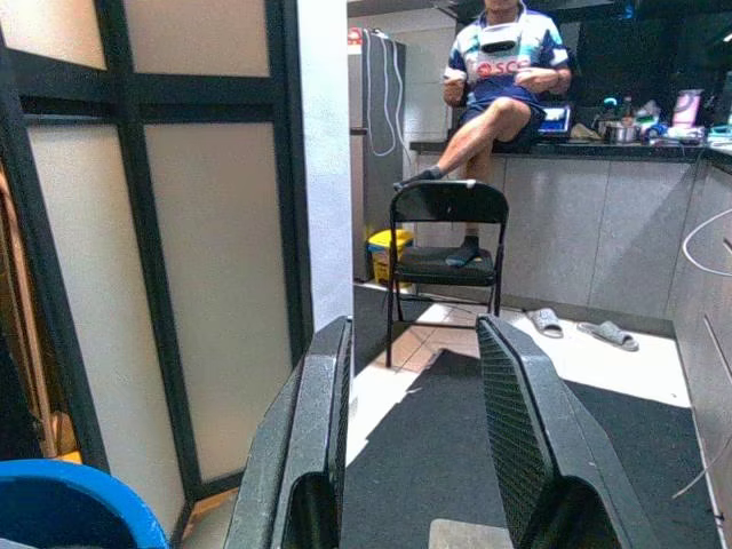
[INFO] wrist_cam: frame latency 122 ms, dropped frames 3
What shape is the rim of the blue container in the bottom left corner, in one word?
Round

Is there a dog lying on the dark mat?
No, there is no dog on the mat.

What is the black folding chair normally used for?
It is normally used for sitting on.

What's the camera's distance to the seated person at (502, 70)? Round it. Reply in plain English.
I'd estimate 179cm.

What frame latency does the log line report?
The log line reports a frame latency of 122 ms.

